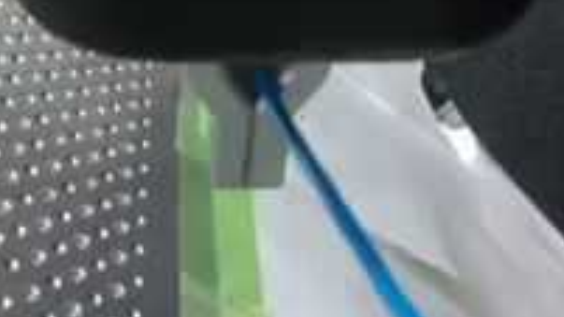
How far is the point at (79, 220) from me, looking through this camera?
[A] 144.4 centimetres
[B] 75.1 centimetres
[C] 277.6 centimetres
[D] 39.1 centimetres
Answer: [D]
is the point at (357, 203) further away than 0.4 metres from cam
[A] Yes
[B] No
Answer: [A]
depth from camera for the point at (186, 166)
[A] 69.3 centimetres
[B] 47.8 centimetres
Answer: [B]
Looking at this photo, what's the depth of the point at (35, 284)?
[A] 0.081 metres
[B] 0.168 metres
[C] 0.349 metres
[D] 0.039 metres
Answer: [C]
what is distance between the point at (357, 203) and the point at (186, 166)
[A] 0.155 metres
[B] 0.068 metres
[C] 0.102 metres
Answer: [A]
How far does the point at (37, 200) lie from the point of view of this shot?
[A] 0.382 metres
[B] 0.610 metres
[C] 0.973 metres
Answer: [A]
